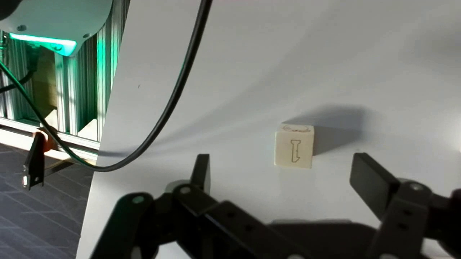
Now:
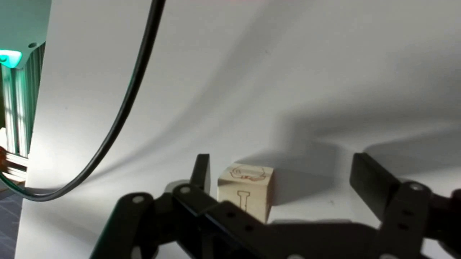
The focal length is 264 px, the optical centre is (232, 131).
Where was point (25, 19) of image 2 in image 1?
[84, 12]
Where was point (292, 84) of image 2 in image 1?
[330, 58]
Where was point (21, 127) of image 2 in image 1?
[72, 109]
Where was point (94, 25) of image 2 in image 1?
[166, 16]
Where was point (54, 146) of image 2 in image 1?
[126, 118]
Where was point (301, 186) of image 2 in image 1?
[335, 139]
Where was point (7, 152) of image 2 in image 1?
[57, 132]
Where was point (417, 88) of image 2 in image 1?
[428, 58]
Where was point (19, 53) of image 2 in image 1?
[74, 42]
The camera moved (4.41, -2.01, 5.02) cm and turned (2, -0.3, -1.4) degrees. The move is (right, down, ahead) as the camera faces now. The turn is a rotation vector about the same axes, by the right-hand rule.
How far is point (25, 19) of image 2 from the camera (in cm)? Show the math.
Same point in image 1: (84, 12)
Lens distortion: small
Corrected for the turn = (84, 12) rotated by (-2, 0.3, 1.4) degrees = (91, 20)
Parallax in x = 91 − 25 = 66 px
Pixels from centre = 91 − 232 = -141 px
Depth = (focal length × move right − pixels from centre × move ahead) / parallax = (264 × 4.41 − (-141) × 5.02) / 66 = (1164.24 − (-707.82)) / 66 = 1872.06 / 66 = 28.4 cm
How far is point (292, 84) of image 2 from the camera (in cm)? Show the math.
Same point in image 1: (330, 58)
Lens distortion: small
Corrected for the turn = (330, 58) rotated by (-2, 0.3, 1.4) degrees = (332, 70)
Parallax in x = 332 − 292 = 40 px
Pixels from centre = 332 − 232 = 100 px
Depth = (focal length × move right − pixels from centre × move ahead) / parallax = (264 × 4.41 − 100 × 5.02) / 40 = (1164.24 − 502) / 40 = 662.24 / 40 = 16.6 cm
